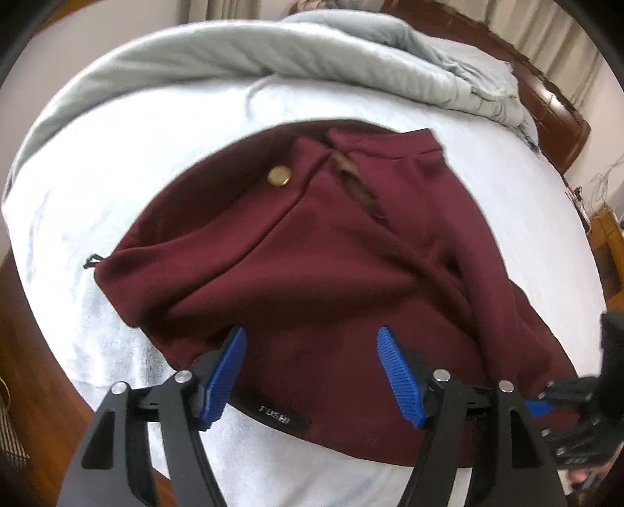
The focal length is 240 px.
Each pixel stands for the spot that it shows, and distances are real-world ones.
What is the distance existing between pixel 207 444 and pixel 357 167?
0.238m

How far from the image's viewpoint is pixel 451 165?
0.343 m

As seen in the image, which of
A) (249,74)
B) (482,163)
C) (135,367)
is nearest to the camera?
(135,367)

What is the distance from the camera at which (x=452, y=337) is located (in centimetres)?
16.4

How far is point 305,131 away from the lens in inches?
8.01

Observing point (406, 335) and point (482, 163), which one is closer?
point (406, 335)

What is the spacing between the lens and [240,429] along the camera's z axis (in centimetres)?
11.7

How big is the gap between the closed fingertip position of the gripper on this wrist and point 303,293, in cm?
2.2

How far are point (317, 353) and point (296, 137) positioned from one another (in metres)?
0.183

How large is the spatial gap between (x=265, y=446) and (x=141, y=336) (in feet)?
0.336

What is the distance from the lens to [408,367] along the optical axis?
0.081 meters

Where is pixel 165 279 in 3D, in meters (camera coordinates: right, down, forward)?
(-0.080, 0.007, 0.116)

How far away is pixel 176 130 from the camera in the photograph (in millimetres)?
199

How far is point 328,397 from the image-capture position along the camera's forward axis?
127 mm

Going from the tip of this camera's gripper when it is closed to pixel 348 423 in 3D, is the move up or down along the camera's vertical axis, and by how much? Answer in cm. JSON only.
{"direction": "down", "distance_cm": 5.8}

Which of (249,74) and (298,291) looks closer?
(298,291)

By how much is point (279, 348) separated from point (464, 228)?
0.178 m

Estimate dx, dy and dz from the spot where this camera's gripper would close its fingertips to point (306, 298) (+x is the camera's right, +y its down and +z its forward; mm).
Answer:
(-2, -16, 11)

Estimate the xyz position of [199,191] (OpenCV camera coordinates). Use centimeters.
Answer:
(-7.8, -5.3, 15.2)

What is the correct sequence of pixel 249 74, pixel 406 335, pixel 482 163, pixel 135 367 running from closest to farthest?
pixel 135 367 < pixel 406 335 < pixel 249 74 < pixel 482 163

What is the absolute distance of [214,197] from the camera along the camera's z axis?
161mm

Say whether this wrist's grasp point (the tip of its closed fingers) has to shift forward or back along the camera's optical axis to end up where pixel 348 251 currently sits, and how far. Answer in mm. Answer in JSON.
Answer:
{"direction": "forward", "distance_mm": 36}

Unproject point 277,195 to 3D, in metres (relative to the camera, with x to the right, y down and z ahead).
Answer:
(-0.025, -0.056, 0.181)

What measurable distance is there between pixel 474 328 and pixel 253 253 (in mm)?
187

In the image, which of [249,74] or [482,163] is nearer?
[249,74]

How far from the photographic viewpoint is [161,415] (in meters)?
0.051

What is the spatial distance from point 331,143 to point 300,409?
0.731ft
